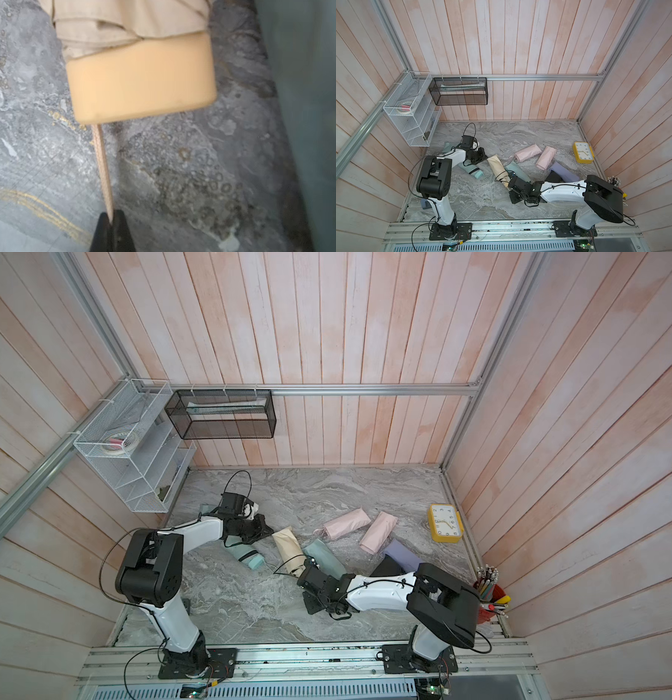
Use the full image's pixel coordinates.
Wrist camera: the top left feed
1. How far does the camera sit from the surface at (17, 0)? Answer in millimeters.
88 mm
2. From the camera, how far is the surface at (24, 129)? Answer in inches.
4 in
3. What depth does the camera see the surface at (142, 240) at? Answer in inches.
4 in
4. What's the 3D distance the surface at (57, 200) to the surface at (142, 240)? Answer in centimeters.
5 cm
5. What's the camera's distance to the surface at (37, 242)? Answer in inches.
4 in
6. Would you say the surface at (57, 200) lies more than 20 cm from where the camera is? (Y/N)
N
